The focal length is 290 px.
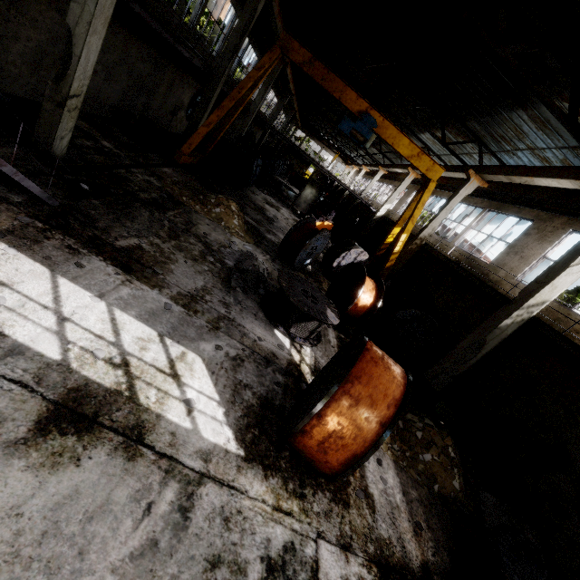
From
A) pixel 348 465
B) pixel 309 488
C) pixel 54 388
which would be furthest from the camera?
pixel 309 488

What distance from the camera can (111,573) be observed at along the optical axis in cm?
247

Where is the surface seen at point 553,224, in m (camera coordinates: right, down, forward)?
(11.15, -2.78, 12.28)

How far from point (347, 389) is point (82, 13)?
866 cm

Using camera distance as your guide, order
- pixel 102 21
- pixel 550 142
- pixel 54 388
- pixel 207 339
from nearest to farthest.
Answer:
pixel 54 388 → pixel 207 339 → pixel 102 21 → pixel 550 142

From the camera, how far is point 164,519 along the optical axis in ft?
9.73

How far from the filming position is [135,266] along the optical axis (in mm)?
5824

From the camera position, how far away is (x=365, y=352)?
412 centimetres

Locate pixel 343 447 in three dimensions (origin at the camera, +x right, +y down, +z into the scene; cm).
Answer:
(68, 200, 368)

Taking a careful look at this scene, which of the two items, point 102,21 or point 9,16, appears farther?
point 9,16

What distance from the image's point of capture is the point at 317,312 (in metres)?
7.41

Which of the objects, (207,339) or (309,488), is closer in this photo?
(309,488)

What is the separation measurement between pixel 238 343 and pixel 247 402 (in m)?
1.40

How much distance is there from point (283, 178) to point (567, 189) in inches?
1238

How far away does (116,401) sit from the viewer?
359 centimetres

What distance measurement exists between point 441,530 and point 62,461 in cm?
622

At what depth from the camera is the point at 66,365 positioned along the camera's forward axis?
355cm

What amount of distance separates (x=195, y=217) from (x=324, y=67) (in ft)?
29.3

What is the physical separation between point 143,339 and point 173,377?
0.80 m

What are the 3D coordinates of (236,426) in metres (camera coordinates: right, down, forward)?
(-0.81, 2.05, 4.36)

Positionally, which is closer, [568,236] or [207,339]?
[207,339]

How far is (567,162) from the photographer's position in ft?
37.9

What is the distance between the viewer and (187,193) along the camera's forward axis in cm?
1072
